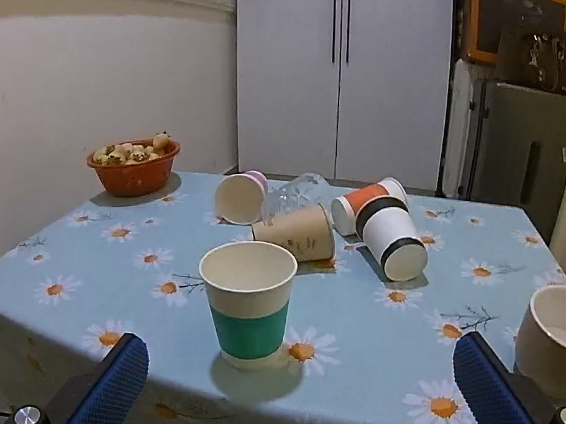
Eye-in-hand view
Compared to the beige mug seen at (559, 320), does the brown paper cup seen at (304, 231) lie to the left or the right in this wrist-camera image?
left
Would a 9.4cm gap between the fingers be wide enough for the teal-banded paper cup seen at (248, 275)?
yes
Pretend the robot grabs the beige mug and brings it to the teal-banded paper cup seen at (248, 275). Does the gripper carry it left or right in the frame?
left
